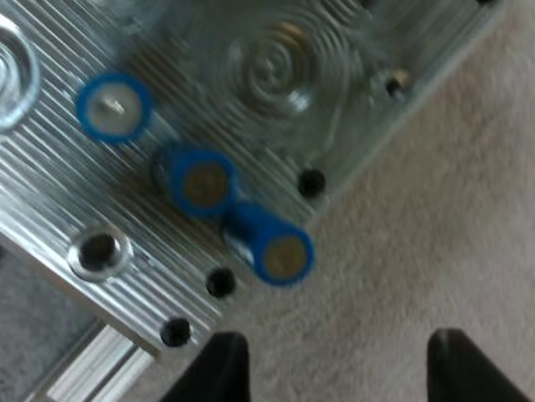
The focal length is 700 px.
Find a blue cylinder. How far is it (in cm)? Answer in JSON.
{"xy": [280, 250], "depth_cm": 19.4}
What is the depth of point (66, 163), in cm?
21.7
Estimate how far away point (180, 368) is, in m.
0.297
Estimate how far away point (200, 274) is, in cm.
23.5
